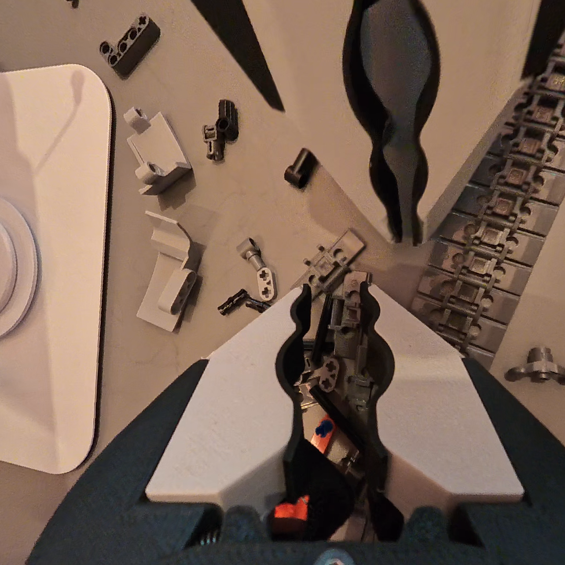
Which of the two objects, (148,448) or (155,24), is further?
(155,24)

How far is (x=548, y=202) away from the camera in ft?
0.417

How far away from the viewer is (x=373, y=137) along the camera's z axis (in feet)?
0.327

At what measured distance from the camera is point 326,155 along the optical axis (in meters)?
0.109

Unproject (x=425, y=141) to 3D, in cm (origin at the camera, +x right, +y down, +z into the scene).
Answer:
(3.9, -3.7, 9.6)

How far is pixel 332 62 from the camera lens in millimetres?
90

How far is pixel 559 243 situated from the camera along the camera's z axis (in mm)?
124

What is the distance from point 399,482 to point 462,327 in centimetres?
9.0

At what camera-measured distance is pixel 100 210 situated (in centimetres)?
21.4

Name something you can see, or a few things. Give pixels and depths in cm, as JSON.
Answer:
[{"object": "grey brick assembly", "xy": [349, 328], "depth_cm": 15.4}, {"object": "pale cross-hole beam", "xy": [265, 282], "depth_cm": 17.0}, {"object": "white base plate", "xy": [52, 223], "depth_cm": 22.8}, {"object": "grey track strip", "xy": [509, 200], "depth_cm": 13.3}, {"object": "black angled beam", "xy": [130, 45], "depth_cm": 20.8}]

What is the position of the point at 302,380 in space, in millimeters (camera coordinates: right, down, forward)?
(10, 46, 159)

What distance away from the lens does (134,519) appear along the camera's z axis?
2.32 inches

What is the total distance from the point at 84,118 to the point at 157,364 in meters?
0.139

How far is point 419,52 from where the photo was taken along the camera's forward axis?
0.154m

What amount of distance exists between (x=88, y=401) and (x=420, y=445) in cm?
19.8

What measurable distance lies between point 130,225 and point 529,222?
7.61 inches
